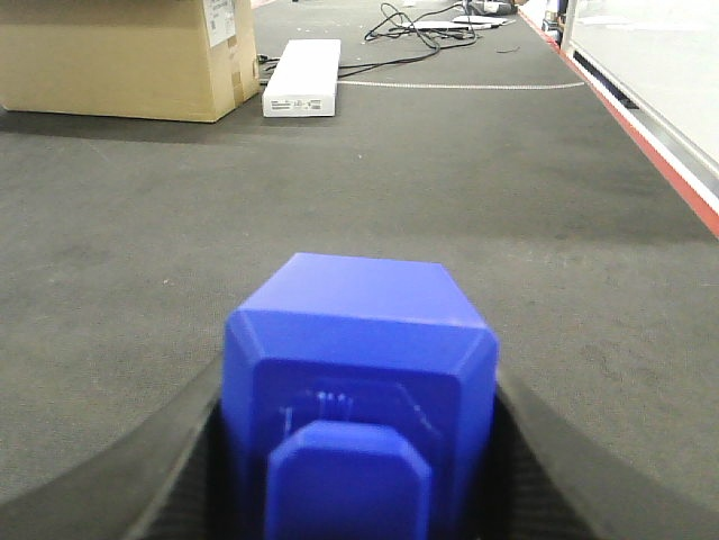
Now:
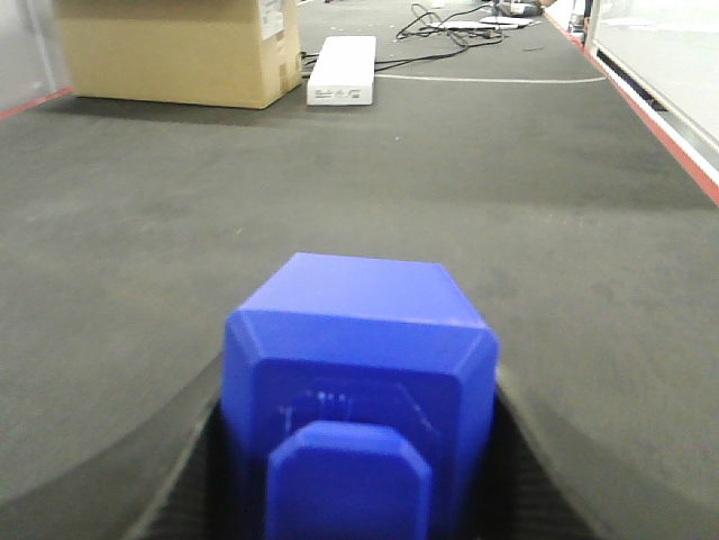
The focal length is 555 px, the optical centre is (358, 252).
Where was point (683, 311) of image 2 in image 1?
[690, 381]
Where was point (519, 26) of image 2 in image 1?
[493, 25]
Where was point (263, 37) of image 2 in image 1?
[211, 44]
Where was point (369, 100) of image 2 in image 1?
[331, 111]
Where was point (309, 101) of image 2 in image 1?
[265, 113]
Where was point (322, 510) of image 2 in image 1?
moved
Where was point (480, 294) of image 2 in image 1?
hidden
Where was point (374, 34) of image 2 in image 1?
[340, 36]
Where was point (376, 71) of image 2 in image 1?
[341, 77]
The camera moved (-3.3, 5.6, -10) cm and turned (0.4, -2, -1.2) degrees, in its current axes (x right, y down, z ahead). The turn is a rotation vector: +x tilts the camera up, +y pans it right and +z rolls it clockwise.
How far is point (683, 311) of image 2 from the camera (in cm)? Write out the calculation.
Match in image 1: (690, 381)
Lens distortion: small
With the camera's turn undone = (690, 381) rotated by (-0.4, 2, 1.2) degrees = (715, 395)
Shift in y = 395 - 311 = 84 px
Pixels from centre = 395 - 252 = 143 px
Depth = (focal length * move down - pixels from centre * move ahead) / shift = (555 * 5.6 - 143 * (-10)) / 84 = (3108 - (-1430)) / 84 = 4538 / 84 = 54.0 cm
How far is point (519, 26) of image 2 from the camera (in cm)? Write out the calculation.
Match in image 1: (493, 25)
Lens distortion: small
With the camera's turn undone = (493, 25) rotated by (-0.4, 2, 1.2) degrees = (518, 31)
Shift in y = 31 - 26 = 5 px, too small to triangulate
Depth by eye ~ 211.8 cm
